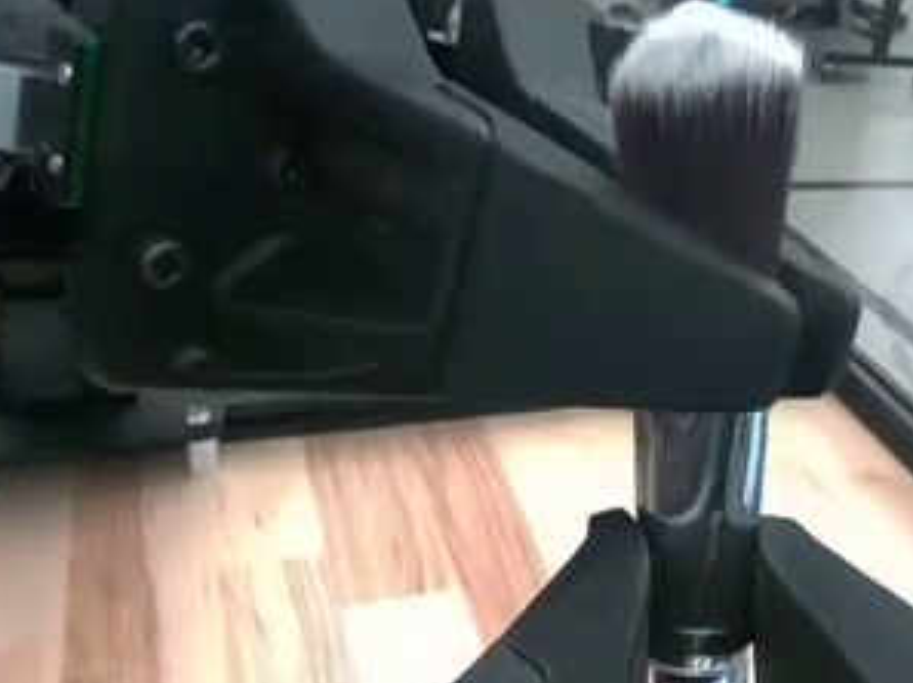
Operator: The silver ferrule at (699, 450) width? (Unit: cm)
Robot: 1.1 centimeters
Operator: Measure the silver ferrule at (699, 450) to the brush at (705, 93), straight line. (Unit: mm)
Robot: 33 millimeters
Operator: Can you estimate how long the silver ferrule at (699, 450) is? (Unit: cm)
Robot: 2.4 centimeters
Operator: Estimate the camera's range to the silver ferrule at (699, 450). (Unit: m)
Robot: 0.096 meters
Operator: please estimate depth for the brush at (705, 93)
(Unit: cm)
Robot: 8.8 centimeters
